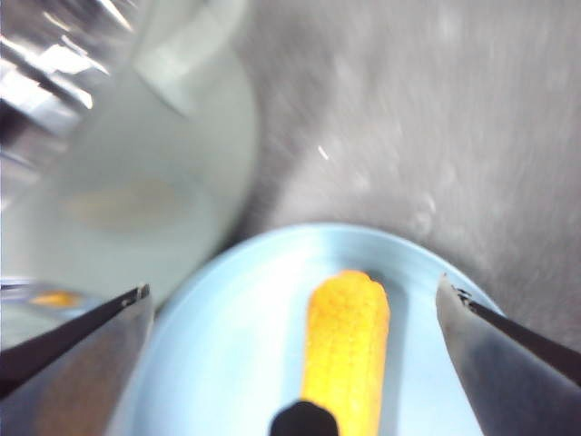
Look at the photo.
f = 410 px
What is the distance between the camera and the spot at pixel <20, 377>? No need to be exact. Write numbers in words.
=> Three inches
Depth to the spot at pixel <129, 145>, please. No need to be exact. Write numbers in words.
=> Six inches
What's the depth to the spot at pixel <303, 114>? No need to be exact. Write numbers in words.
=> Twelve inches
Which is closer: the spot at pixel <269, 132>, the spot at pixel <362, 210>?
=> The spot at pixel <362, 210>
